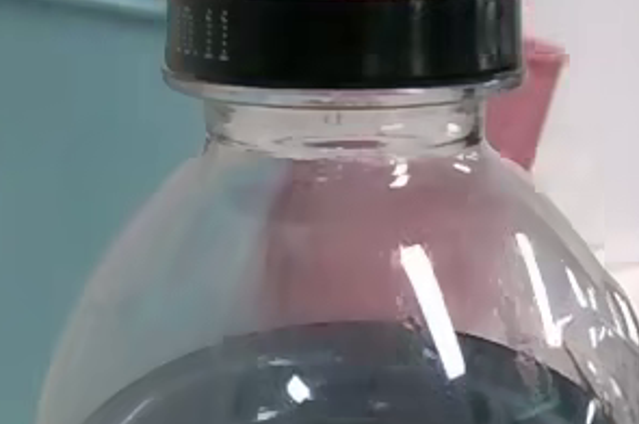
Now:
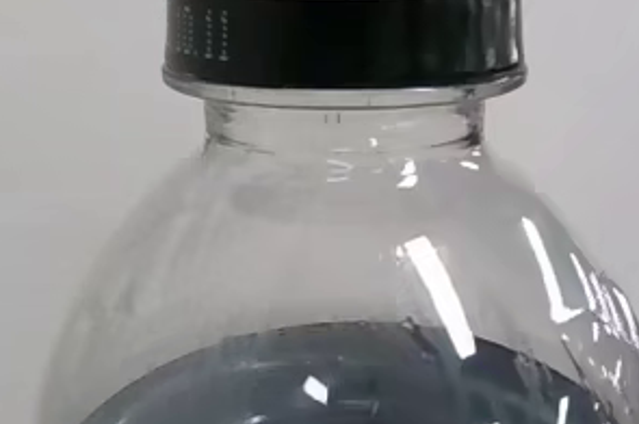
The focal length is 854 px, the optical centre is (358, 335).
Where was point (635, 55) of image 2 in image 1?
out of view
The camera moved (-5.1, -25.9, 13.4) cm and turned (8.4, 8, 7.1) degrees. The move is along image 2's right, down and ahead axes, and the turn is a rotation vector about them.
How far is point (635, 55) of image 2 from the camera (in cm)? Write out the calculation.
Same point in image 1: out of view, so can't triangulate
Depth ≈ 52.3 cm
